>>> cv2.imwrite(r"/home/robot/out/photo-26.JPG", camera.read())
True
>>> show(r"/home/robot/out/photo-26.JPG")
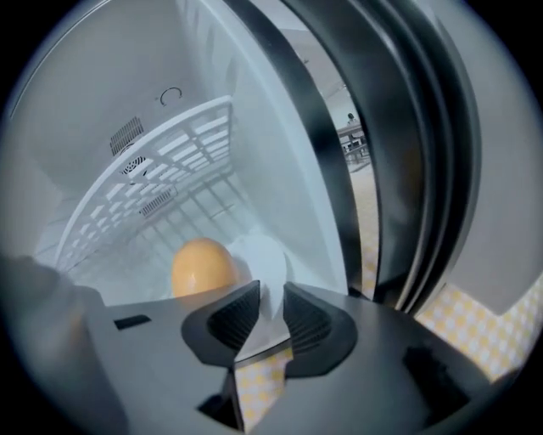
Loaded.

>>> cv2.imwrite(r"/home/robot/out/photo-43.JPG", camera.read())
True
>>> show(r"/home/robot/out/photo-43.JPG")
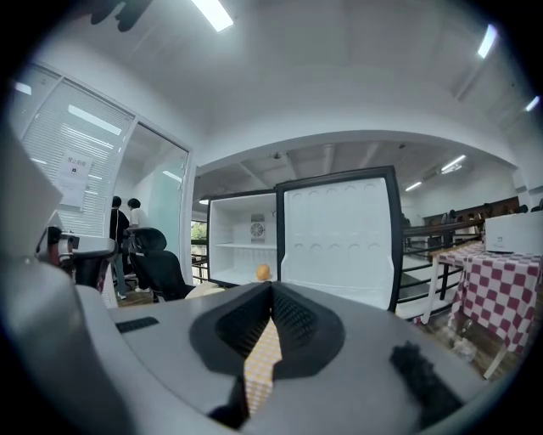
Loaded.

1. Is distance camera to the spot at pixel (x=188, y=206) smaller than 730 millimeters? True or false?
false
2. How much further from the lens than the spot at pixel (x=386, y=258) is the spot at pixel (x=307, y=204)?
138 millimeters
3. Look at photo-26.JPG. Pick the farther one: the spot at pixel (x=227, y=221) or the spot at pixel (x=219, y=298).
the spot at pixel (x=227, y=221)
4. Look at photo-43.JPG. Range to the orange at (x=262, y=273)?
546 millimeters
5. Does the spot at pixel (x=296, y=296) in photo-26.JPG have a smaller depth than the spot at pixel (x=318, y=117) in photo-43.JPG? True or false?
true
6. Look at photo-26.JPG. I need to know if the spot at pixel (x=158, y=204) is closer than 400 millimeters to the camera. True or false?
true
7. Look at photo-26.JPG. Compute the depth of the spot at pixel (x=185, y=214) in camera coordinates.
206 millimeters
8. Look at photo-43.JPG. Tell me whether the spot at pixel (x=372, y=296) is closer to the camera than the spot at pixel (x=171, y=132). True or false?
true
